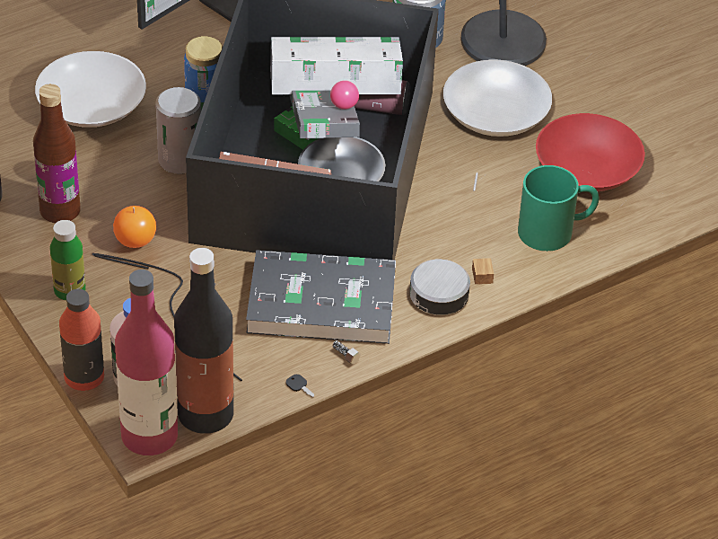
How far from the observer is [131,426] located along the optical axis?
9.620 ft

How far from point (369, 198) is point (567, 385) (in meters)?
1.304

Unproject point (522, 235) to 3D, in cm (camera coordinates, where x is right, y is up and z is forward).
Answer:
(24.0, 4.9, 326.4)

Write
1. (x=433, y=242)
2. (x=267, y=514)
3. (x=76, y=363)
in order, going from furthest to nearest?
(x=267, y=514) → (x=433, y=242) → (x=76, y=363)

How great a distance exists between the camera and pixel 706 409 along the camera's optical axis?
14.078 ft

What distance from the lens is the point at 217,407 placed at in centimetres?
296.5

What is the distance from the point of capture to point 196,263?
279.8cm

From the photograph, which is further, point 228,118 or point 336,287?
point 228,118

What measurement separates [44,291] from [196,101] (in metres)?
0.365

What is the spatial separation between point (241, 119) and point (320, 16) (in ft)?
0.651

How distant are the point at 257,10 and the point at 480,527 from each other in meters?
1.148

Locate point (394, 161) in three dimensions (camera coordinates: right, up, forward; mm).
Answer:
(54, 164, 3379)

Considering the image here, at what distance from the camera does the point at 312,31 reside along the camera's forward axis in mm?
3438

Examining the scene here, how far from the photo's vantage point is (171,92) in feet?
10.799

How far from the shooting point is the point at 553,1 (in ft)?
12.021

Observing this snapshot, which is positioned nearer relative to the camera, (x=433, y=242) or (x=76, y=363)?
(x=76, y=363)

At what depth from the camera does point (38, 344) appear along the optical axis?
10.168 ft

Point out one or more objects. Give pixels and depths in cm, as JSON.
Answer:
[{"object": "bottle", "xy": [66, 260], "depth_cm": 310.1}]
